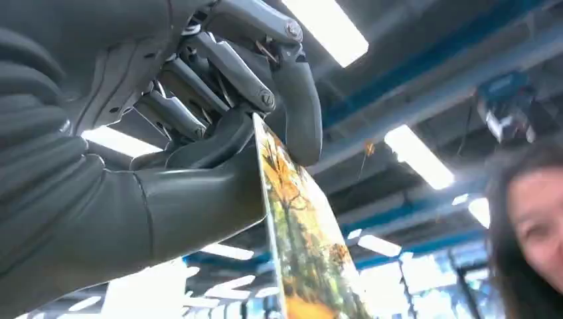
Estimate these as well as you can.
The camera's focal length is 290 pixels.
How far away from the viewer does point column 516, row 89 sit? Answer in a sentence.
It's roughly 5.3 ft from the lens.
Please tell me the depth of point column 518, row 82 as seen from the camera. Answer in a sentence.
The depth is 5.2 ft.
